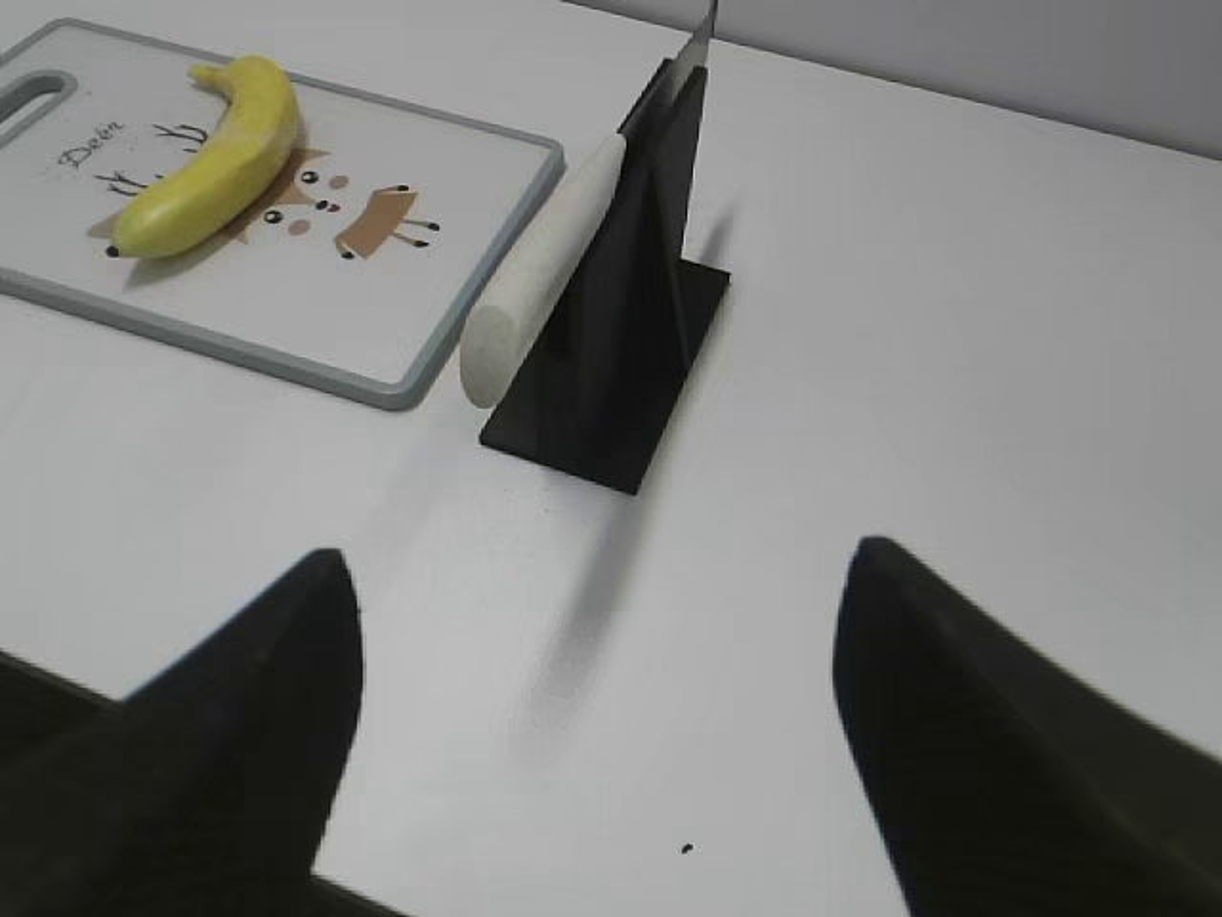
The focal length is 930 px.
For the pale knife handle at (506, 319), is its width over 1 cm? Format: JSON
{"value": true}
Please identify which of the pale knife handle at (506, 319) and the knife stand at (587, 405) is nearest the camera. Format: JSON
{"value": "pale knife handle"}
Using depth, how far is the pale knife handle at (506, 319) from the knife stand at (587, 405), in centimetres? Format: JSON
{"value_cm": 13.3}
